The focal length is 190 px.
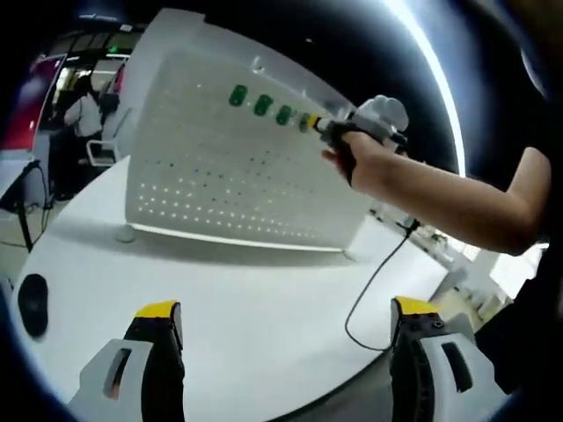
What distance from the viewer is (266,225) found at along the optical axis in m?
0.464

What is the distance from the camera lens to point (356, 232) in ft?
2.207

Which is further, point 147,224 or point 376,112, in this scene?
point 147,224

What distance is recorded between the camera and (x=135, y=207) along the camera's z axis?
0.293 metres

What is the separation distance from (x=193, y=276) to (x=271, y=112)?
1.127 ft

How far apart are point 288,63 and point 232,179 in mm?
3003

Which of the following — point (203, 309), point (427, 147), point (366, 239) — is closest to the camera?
point (203, 309)

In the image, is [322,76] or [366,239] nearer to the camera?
[366,239]

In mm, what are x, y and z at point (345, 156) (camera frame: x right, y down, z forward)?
(97, -94, 277)

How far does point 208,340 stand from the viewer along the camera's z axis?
0.196 m

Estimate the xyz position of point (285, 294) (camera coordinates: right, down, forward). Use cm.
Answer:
(0.2, 15.9, 35.1)

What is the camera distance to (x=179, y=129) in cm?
27.4

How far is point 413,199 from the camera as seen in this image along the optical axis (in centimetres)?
17.5

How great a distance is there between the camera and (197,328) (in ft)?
0.672

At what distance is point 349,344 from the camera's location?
27.2 centimetres

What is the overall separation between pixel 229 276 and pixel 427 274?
114.1 cm

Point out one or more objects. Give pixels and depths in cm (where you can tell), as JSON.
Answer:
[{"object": "white pegboard mounting plate", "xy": [229, 176], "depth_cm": 36.3}, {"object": "black mouse", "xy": [33, 303]}, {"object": "black cable", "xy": [365, 289]}, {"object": "white table", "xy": [255, 299], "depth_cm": 30.8}, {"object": "small white disc", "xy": [125, 234], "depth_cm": 27.8}]

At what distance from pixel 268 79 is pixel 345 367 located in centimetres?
53.4
